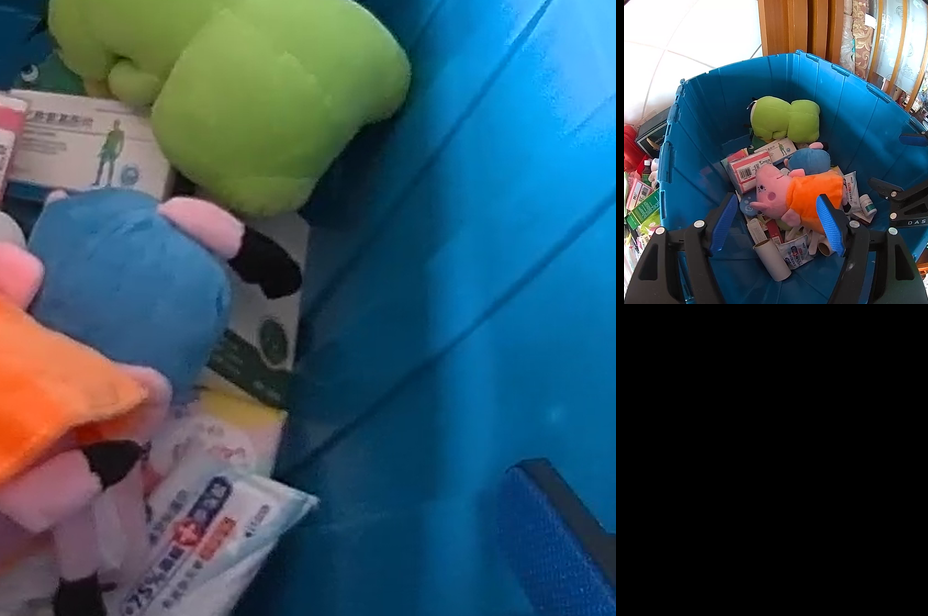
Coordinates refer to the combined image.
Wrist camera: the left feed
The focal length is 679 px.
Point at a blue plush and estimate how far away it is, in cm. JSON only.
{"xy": [133, 285], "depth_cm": 27.6}
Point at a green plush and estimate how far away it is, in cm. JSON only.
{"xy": [220, 43], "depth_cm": 32.1}
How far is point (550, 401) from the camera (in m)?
0.168
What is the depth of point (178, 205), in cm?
29.7
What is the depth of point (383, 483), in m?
0.243
